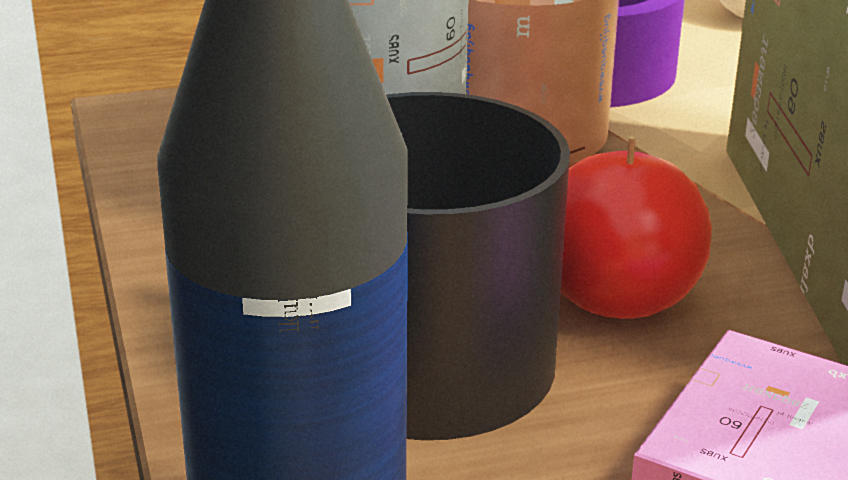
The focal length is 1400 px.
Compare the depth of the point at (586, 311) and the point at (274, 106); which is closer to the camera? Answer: point at (274, 106)
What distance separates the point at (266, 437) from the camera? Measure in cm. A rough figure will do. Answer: 34
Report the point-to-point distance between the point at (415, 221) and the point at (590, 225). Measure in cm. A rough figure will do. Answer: 10
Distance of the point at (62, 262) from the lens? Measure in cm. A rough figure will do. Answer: 224
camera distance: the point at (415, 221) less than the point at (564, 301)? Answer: yes
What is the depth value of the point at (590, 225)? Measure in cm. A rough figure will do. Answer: 50
